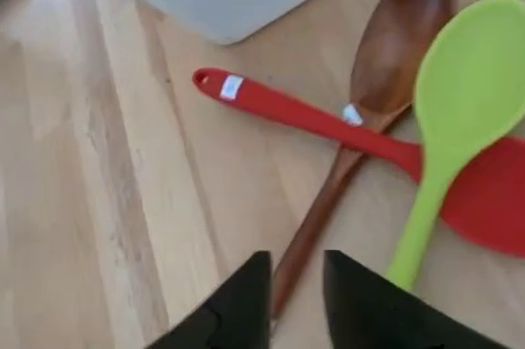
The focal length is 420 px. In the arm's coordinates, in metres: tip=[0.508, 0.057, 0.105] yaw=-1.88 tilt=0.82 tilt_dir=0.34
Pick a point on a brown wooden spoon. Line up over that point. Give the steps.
Brown wooden spoon: at (416, 5)
Spot straight below the gripper: (396, 284)
Error right in the image ≈ 0.026 m
Error up in the image ≈ 0.124 m
Image right, in the arm's axes = (cos(yaw), sin(yaw)) = (cos(-1.88), sin(-1.88)) = (-0.304, -0.953)
Image up, in the arm's axes = (-sin(yaw), cos(yaw)) = (0.953, -0.304)
Move = error right · image right + error up · image up = 0.026 · (-0.304, -0.953) + 0.124 · (0.953, -0.304) = (0.110, -0.062) m
Goal = tip + move = (0.508, 0.057) + (0.110, -0.062) = (0.618, -0.005) m
Distance to move = √(0.110² + (-0.062)²) = 0.126 m
Lined up before the move (within 0.02 m)? 0.126 ≥ 0.02, so no
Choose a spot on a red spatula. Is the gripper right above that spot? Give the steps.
Red spatula: at (523, 203)
Spot straight below the gripper: (396, 284)
Error right in the image ≈ 0.054 m
Error up in the image ≈ 0.029 m
Image right, in the arm's axes = (cos(yaw), sin(yaw)) = (cos(-1.88), sin(-1.88)) = (-0.304, -0.953)
Image up, in the arm's axes = (-sin(yaw), cos(yaw)) = (0.953, -0.304)
Move = error right · image right + error up · image up = 0.054 · (-0.304, -0.953) + 0.029 · (0.953, -0.304) = (0.011, -0.060) m
Goal = tip + move = (0.508, 0.057) + (0.011, -0.060) = (0.519, -0.003) m
Distance to move = √(0.011² + (-0.060)²) = 0.061 m
Lined up (within 0.02 m)? 0.061 ≥ 0.02, so no
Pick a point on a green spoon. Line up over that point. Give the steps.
Green spoon: at (485, 60)
Spot straight below the gripper: (396, 284)
Error right in the image ≈ 0.049 m
Error up in the image ≈ 0.084 m
Image right, in the arm's axes = (cos(yaw), sin(yaw)) = (cos(-1.88), sin(-1.88)) = (-0.304, -0.953)
Image up, in the arm's axes = (-sin(yaw), cos(yaw)) = (0.953, -0.304)
Move = error right · image right + error up · image up = 0.049 · (-0.304, -0.953) + 0.084 · (0.953, -0.304) = (0.065, -0.072) m
Goal = tip + move = (0.508, 0.057) + (0.065, -0.072) = (0.573, -0.015) m
Distance to move = √(0.065² + (-0.072)²) = 0.097 m
Lined up before the move (within 0.02 m)? 0.097 ≥ 0.02, so no
